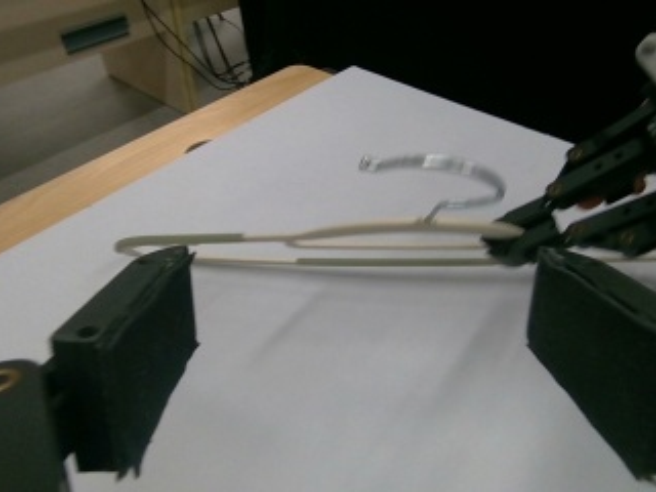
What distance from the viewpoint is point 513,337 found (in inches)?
12.20

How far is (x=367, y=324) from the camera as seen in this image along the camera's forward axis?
313mm

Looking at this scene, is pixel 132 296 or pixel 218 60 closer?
pixel 132 296

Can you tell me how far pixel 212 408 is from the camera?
0.875 ft

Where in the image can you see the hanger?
(310, 240)

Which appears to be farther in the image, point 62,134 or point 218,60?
point 218,60

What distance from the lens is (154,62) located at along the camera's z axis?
1.65 meters

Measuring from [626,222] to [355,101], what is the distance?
376 mm

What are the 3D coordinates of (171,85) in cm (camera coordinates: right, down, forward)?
(-59.8, -61.4, 167.0)

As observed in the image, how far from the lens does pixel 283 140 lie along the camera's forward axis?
475 mm

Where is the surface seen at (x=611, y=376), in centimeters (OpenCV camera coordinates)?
(4.8, 2.2, 7.6)

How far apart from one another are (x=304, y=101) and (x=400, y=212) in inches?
8.65

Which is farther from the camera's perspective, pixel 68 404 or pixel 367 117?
pixel 367 117

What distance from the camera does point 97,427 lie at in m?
0.07

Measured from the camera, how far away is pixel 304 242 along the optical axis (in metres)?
0.37

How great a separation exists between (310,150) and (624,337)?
414 mm

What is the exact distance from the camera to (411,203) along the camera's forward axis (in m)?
0.41

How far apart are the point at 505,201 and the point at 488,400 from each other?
0.20 metres
